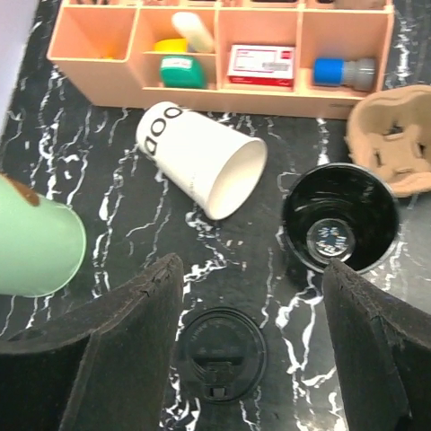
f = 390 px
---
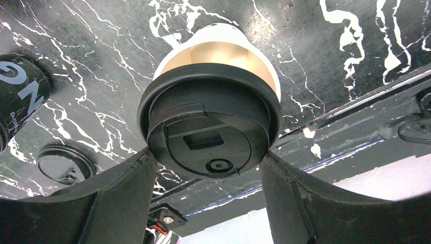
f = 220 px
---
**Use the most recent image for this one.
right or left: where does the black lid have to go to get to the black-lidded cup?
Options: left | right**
left

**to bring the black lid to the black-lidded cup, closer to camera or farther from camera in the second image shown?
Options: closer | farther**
farther

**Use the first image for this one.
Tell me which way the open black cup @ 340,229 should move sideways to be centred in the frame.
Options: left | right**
left

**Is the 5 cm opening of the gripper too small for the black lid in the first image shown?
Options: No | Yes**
Yes

